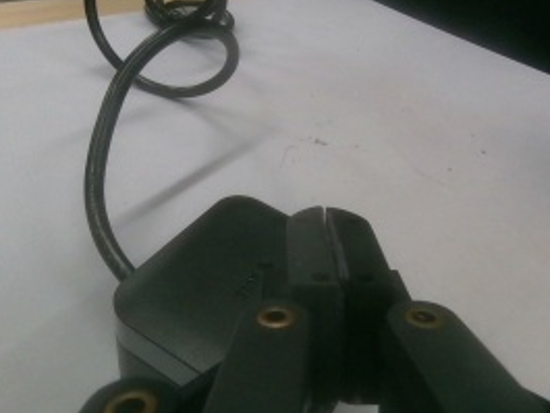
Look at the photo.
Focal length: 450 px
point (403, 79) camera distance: 39 centimeters
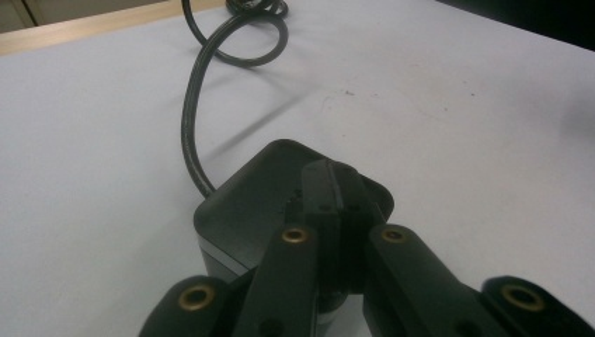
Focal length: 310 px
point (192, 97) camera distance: 17 centimeters
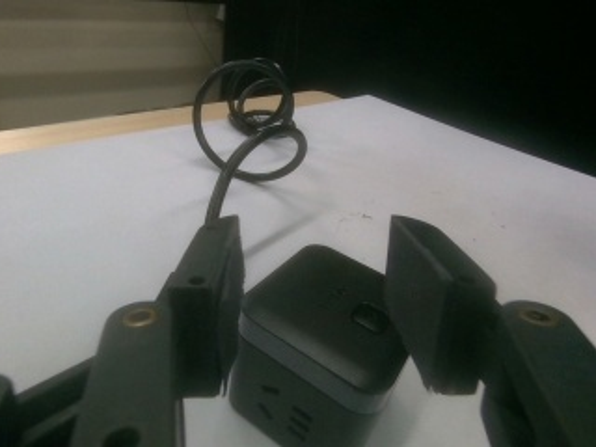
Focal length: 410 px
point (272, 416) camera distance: 16 centimeters
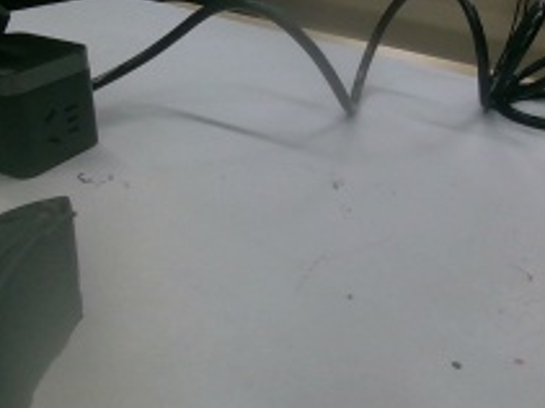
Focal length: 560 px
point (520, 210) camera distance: 27 centimeters
